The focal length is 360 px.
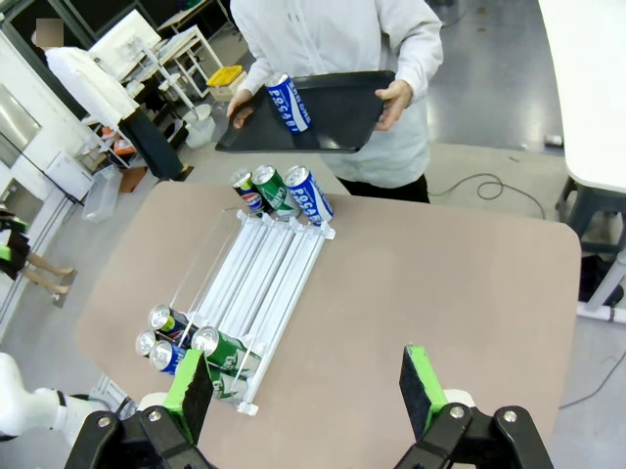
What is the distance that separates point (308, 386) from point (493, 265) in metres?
0.378

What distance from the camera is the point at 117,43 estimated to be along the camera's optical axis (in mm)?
2254

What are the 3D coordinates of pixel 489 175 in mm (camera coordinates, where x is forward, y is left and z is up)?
(1602, -906, 351)

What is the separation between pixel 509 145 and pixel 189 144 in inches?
96.40

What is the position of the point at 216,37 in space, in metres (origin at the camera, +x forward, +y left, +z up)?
(4.505, 1.335, 3.049)

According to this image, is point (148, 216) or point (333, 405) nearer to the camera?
point (333, 405)

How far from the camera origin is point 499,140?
1.664m

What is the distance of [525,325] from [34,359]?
3438 mm

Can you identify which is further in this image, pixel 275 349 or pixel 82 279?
pixel 82 279

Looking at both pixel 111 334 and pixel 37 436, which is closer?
pixel 111 334

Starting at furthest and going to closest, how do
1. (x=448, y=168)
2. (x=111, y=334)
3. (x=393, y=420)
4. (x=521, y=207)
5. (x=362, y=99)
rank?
1. (x=448, y=168)
2. (x=521, y=207)
3. (x=111, y=334)
4. (x=362, y=99)
5. (x=393, y=420)

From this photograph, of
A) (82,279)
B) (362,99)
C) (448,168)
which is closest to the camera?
(362,99)

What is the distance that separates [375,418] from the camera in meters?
0.507

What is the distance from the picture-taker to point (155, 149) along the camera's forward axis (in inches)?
87.29

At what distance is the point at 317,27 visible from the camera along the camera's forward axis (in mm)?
578

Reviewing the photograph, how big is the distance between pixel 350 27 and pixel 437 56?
0.174 meters

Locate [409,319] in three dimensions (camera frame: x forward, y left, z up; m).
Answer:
(0.565, -0.167, -0.121)

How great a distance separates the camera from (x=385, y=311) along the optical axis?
0.596m

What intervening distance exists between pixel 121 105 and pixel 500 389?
7.543 feet

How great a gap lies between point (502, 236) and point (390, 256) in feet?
0.677

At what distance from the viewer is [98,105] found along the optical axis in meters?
1.789

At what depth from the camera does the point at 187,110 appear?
3.181 meters

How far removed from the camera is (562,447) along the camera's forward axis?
2.778 feet
